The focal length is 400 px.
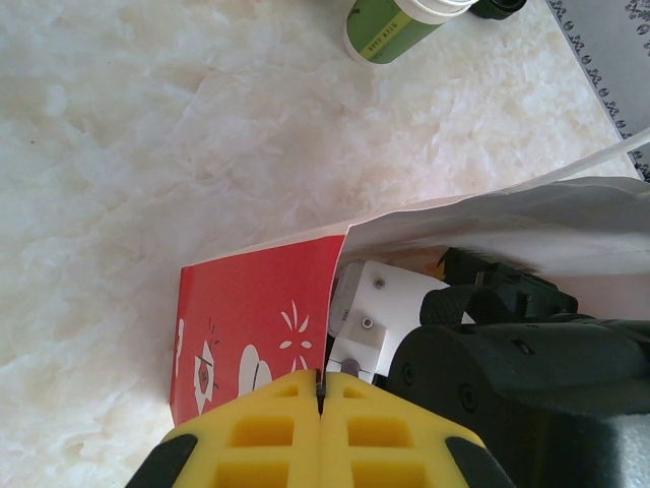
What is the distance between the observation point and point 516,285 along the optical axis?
0.215 m

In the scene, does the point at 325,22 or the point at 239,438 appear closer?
the point at 239,438

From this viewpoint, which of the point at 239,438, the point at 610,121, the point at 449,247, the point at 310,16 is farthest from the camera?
the point at 610,121

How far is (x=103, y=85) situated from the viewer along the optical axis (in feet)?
1.043

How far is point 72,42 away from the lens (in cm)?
31.3

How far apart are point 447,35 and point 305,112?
0.221 meters

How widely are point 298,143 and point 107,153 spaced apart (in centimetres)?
16.4

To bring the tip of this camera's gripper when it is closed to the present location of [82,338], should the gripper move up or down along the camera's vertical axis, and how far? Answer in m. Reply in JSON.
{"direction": "down", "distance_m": 0.033}

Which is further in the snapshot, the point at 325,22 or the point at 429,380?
the point at 325,22

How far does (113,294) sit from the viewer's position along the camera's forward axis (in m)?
0.306

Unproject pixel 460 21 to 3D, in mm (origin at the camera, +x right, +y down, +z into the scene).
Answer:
(173, -274, 480)

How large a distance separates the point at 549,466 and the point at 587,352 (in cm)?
4.0

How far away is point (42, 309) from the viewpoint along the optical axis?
28.7 centimetres

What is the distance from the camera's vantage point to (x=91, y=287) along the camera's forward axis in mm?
301

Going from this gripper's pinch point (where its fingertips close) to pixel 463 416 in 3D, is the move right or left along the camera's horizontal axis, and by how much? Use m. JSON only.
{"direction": "right", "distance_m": 0.032}

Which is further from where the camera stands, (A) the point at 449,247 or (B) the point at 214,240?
(B) the point at 214,240

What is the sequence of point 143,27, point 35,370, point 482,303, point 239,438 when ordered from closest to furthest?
point 239,438 → point 482,303 → point 35,370 → point 143,27

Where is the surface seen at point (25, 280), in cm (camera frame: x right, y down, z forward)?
(-21.1, 2.4, 28.5)

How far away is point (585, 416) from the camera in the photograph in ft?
0.223

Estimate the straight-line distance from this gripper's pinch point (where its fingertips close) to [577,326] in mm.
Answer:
71

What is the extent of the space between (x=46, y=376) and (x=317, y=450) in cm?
30.3

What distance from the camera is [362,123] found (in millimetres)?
410

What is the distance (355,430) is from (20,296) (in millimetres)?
305

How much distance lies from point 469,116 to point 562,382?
445 millimetres

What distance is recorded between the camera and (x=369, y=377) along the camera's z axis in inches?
7.29

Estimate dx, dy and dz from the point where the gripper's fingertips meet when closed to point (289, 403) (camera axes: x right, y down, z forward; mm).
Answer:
(-6, -5, -19)

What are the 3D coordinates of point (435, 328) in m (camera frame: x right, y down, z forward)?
(0.031, 0.022, 0.107)
